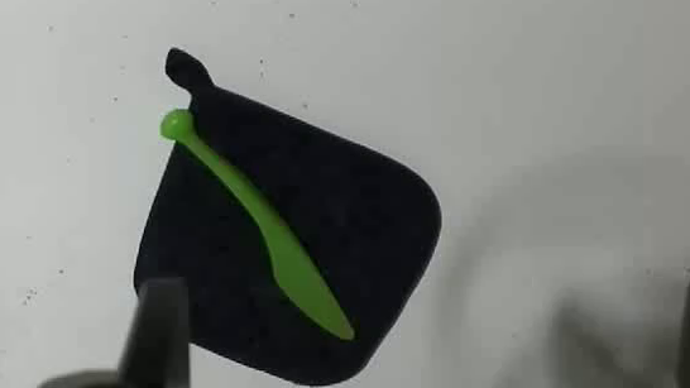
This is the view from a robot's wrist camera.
The estimated depth of the spot at pixel (x=118, y=119) from the camera is 537 mm.
Looking through the camera, the spot at pixel (x=685, y=12) is about 500 mm away.
The distance from the camera to the spot at pixel (x=43, y=54) comes out to 519 mm.
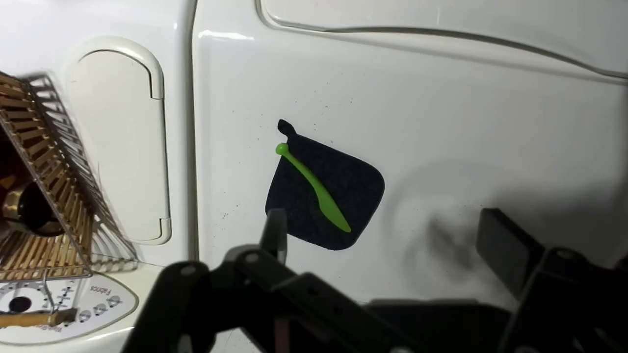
The estimated depth of the spot at pixel (x=92, y=122) from the camera is 536 mm.
Looking through the camera, the spot at pixel (x=358, y=235) is about 609 mm away.
The distance from the camera to the spot at pixel (x=193, y=149) comes out to 564 mm.
